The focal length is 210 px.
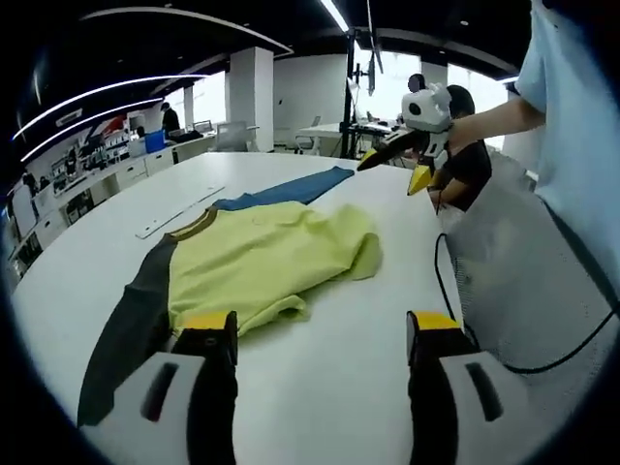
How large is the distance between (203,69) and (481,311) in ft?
21.308

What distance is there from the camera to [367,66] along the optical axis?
1.420m

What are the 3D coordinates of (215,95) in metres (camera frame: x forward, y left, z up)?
(4.204, 2.844, 3.594)

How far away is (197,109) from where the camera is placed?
446.2 centimetres

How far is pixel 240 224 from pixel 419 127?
360mm

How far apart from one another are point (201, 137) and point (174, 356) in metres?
3.021

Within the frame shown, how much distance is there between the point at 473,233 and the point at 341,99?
16.273ft

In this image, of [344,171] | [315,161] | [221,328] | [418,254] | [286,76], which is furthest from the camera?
[286,76]

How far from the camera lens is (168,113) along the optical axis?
117.94 inches

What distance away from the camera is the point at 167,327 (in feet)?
0.531

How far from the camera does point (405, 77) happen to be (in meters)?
3.435

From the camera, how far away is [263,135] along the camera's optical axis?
416.7cm

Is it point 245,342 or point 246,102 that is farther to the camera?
point 246,102

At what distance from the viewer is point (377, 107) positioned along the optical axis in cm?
395.1

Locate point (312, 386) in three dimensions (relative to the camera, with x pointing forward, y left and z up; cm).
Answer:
(14.1, 0.6, -14.2)

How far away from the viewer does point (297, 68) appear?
13.062ft

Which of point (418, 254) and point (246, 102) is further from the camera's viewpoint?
point (246, 102)

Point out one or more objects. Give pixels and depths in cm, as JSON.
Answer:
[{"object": "pale strip", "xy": [179, 211], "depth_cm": 40.7}, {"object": "garment", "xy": [276, 257], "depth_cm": 28.5}, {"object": "white worktop", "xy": [321, 387], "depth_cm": 13.9}]
